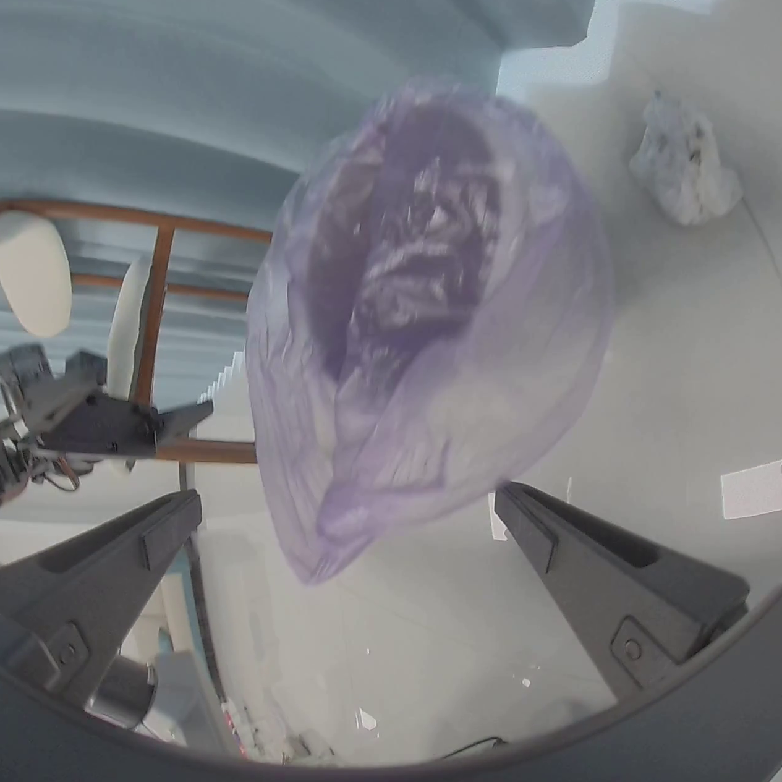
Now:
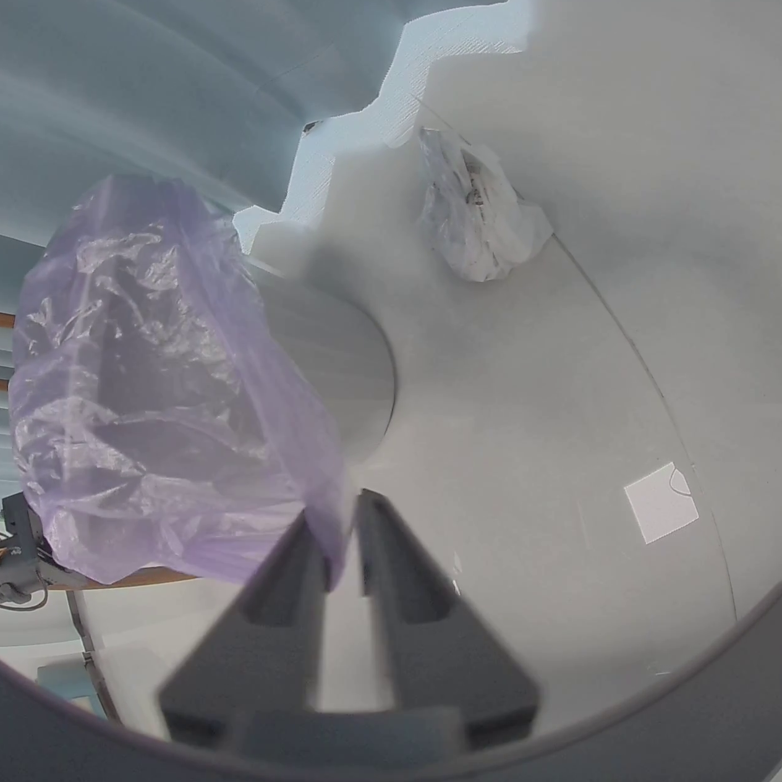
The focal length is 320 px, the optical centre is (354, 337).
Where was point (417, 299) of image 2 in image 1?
[625, 230]
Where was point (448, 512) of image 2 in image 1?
[630, 414]
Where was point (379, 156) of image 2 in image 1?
[584, 93]
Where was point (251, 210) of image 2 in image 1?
hidden
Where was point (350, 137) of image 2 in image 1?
[549, 69]
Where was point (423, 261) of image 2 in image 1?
[631, 198]
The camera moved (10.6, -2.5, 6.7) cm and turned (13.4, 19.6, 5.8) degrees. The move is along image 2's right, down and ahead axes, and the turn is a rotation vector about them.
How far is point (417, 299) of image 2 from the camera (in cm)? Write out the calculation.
In image 1: (625, 230)
Lens distortion: too large to triangulate
Depth by eye ~ 28.8 cm
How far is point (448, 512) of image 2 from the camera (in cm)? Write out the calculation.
In image 1: (630, 414)
Lens distortion: too large to triangulate
Depth by eye ~ 23.3 cm
